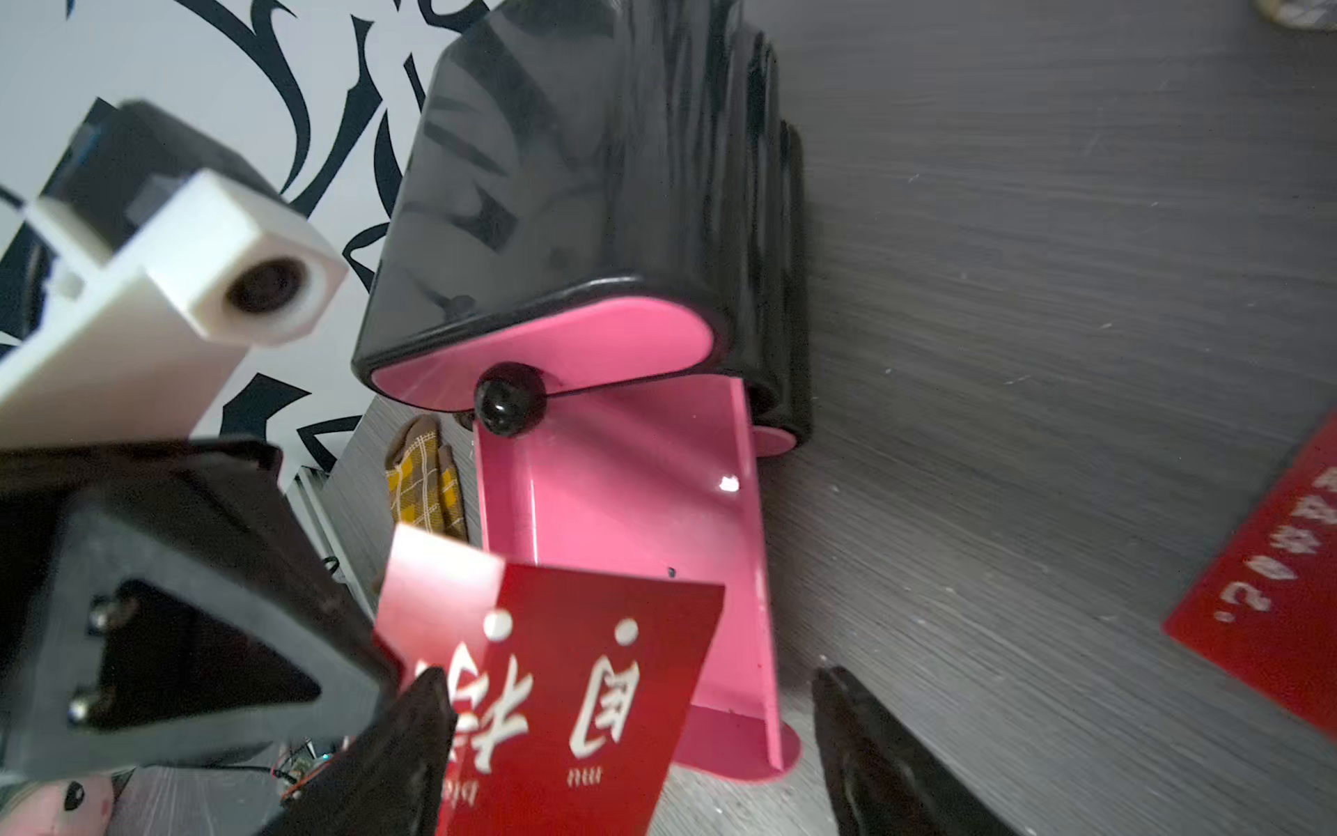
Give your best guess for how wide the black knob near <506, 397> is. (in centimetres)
The black knob near <506, 397>: about 2.9 centimetres.
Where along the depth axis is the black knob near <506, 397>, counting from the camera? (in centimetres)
Maybe 18.1 centimetres.
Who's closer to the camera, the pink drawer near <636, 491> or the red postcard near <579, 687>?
It looks like the red postcard is nearer.
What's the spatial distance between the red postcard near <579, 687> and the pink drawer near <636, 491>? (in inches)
Looks like 5.5 inches.
